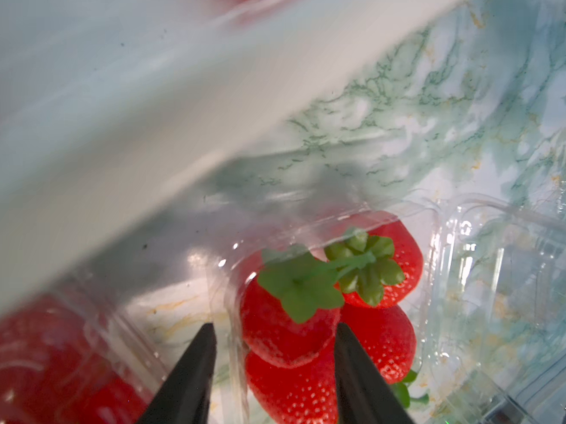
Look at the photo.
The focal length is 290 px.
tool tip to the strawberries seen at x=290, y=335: 0.010 m
